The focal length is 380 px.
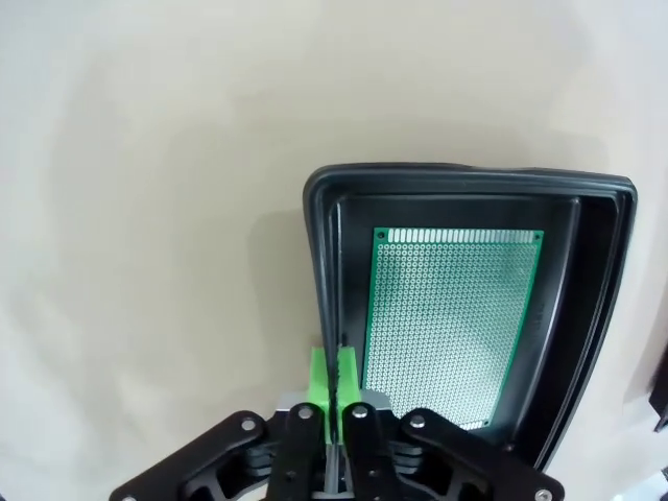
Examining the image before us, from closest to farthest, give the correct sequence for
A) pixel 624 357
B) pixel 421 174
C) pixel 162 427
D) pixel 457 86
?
pixel 421 174
pixel 457 86
pixel 162 427
pixel 624 357

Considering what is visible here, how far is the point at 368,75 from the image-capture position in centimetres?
12.7

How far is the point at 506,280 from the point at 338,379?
3.61 inches

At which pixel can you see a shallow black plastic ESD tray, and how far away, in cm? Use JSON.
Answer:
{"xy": [470, 179], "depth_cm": 10.7}

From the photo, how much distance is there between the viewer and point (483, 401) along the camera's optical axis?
0.603 feet

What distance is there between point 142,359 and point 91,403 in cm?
5.5

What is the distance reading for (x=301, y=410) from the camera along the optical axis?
0.341 feet

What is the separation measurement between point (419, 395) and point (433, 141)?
0.124 meters

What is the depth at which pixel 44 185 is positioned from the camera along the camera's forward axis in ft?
0.418

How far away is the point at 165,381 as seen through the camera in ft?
0.542

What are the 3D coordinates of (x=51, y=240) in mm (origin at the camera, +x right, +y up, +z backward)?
(-127, 6, -136)

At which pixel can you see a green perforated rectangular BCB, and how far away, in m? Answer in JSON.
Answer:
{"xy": [451, 317], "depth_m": 0.164}

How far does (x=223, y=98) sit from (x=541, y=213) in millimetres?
138

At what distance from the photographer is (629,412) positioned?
8.78 inches

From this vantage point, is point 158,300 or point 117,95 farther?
point 158,300

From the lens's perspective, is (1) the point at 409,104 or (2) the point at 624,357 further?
(2) the point at 624,357

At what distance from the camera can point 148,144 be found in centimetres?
12.8

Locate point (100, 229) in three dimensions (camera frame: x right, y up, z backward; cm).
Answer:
(-9.8, 1.1, -13.7)

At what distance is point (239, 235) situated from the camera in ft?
0.472
